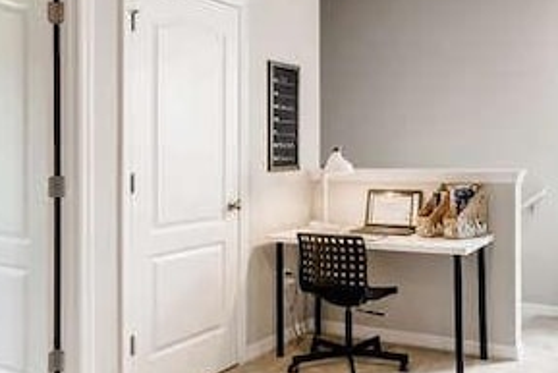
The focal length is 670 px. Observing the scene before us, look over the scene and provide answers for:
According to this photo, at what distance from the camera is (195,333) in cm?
369

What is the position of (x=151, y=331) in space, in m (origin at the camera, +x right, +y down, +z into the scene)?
(-0.62, 0.72, 3.41)

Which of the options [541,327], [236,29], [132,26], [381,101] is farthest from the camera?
[381,101]

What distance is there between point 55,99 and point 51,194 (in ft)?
1.35

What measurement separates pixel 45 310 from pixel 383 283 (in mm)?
2204

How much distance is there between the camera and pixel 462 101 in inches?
211

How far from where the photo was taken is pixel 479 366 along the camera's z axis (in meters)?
3.87

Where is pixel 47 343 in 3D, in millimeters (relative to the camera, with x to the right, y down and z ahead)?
(-1001, 679, 3030)

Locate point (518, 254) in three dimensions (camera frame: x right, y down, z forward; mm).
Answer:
(1434, 403, 3941)

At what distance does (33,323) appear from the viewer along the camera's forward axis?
3062 millimetres

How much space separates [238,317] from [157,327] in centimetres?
68

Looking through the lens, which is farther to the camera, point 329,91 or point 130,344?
point 329,91

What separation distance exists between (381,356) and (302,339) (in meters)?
0.76

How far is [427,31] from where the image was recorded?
18.0 feet

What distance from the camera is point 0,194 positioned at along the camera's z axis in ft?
10.4

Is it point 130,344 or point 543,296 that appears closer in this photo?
point 130,344

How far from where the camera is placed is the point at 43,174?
3.01 metres

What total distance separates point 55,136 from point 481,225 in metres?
2.42

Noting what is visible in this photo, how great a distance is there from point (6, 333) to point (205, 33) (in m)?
1.79

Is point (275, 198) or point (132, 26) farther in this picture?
point (275, 198)

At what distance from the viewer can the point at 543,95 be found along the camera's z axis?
16.3 feet

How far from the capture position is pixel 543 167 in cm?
500

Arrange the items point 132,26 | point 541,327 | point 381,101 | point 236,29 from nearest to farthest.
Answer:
point 132,26, point 236,29, point 541,327, point 381,101
